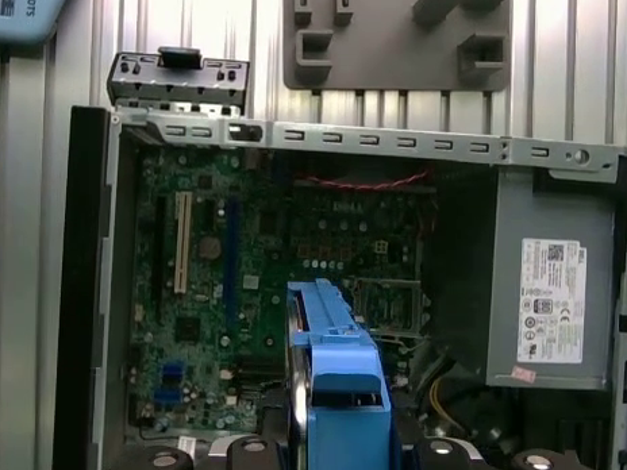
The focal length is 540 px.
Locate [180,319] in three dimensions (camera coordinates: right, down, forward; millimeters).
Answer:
(-114, 72, 457)

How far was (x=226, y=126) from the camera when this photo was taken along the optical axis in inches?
11.93

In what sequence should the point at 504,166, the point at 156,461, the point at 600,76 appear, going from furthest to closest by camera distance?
1. the point at 600,76
2. the point at 504,166
3. the point at 156,461

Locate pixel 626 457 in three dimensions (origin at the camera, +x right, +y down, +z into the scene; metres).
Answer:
(0.192, 0.136, 0.339)

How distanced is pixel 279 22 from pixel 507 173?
0.845 ft

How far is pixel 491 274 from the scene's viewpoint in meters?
0.339

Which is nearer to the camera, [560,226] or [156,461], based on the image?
[156,461]

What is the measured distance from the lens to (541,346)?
34.1 cm

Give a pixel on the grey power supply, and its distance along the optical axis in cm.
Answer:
(553, 300), 34.1 cm

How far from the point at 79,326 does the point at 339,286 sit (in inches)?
8.87

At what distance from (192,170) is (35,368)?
0.224m

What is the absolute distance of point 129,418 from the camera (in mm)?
457

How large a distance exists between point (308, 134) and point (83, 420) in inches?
8.23

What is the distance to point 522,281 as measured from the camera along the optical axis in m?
0.339

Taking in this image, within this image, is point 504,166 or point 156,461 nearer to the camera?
point 156,461

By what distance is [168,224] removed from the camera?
452 millimetres

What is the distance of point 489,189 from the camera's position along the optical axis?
1.135 feet

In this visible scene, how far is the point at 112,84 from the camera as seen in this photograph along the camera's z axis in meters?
0.335
